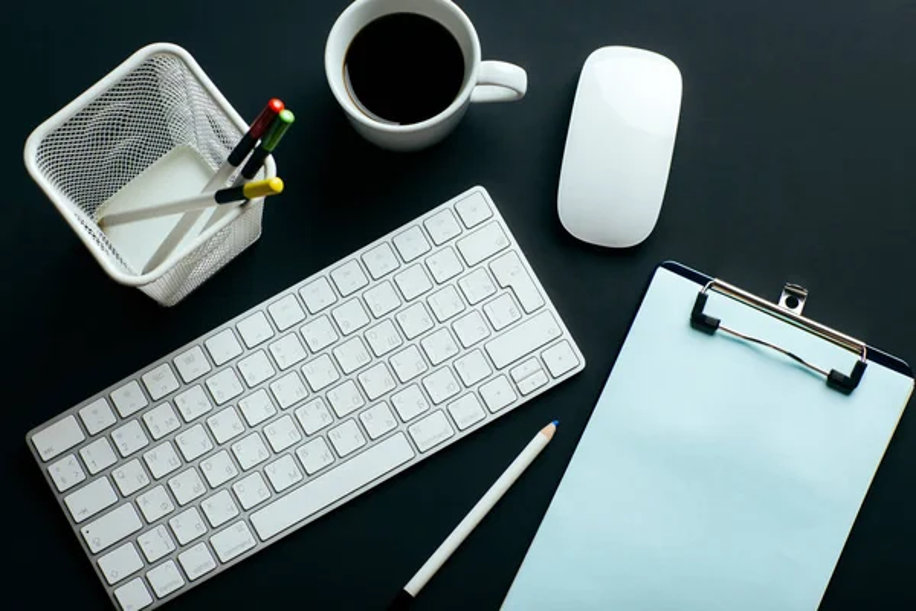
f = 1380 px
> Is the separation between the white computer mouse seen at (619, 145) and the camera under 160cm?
yes
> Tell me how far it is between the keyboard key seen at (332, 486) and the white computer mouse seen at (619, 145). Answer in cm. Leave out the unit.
24.8
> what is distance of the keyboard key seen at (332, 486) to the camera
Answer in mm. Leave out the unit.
763
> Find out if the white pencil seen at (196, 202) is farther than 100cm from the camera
no
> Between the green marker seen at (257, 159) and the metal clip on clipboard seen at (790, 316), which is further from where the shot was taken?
metal clip on clipboard
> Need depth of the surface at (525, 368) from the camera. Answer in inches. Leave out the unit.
30.5
